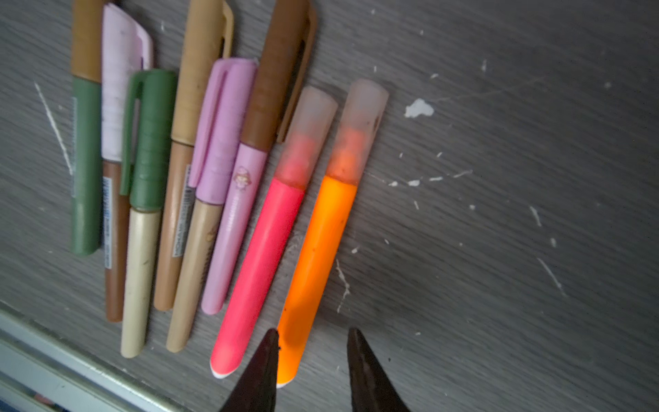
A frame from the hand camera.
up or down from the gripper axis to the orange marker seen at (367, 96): up
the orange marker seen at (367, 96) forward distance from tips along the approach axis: 4 cm
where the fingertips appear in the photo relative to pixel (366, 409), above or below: above
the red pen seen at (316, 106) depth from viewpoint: 9 cm
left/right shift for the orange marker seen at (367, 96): right 2 cm
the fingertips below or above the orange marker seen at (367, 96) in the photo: below
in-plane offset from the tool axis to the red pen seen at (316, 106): right 0 cm; up 8 cm
